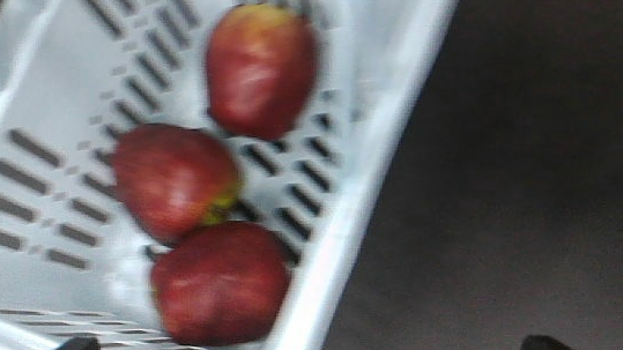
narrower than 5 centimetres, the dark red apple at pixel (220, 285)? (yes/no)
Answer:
no
